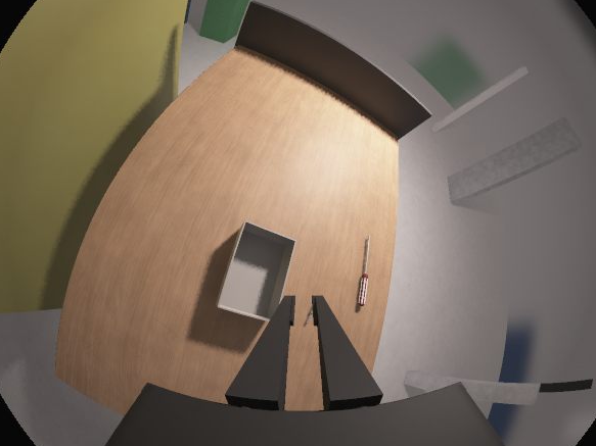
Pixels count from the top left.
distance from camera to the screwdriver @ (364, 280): 40.4 centimetres
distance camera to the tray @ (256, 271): 33.3 centimetres
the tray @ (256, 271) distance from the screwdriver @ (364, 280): 21.2 centimetres
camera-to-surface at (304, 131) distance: 46.3 centimetres
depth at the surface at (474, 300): 172.6 centimetres
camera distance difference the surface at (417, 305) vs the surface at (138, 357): 107.7 centimetres
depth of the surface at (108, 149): 44.7 centimetres
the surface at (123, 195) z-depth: 27.2 centimetres
